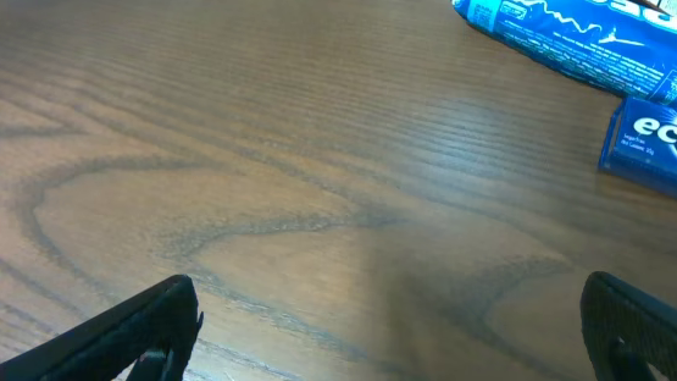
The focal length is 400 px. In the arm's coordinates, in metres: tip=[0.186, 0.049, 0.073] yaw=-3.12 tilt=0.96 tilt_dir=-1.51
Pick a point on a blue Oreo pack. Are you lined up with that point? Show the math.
Blue Oreo pack: pixel (615, 44)
Going straight down, the gripper lands at: (393, 342)
Error right in the picture ≈ 0.114 m
Error up in the picture ≈ 0.134 m
Picture right, in the arm's axes = (cos(yaw), sin(yaw)) = (cos(-3.12), sin(-3.12)) = (-1.000, -0.022)
Picture up, in the arm's axes = (-sin(yaw), cos(yaw)) = (0.022, -1.000)
Move = error right · picture right + error up · picture up = 0.114 · (-1.000, -0.022) + 0.134 · (0.022, -1.000) = (-0.111, -0.137) m
Target = tip + move = (0.186, 0.049) + (-0.111, -0.137) = (0.075, -0.088) m
Distance to move = √((-0.111)² + (-0.137)²) = 0.176 m
Lined up (within 0.02 m)? 0.176 ≥ 0.02, so no
